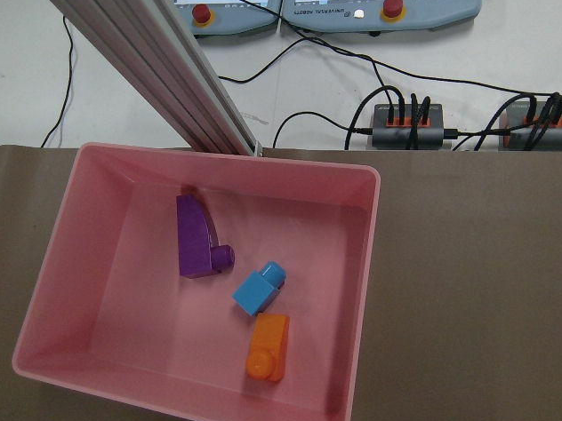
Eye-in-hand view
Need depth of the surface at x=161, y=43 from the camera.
28.8 centimetres.
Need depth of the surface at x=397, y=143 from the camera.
56.3 centimetres.
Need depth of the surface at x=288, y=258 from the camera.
47.0 centimetres.
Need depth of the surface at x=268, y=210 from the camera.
49.1 centimetres.
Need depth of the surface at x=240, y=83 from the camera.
68.2 centimetres.
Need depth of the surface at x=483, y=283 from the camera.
42.1 centimetres.
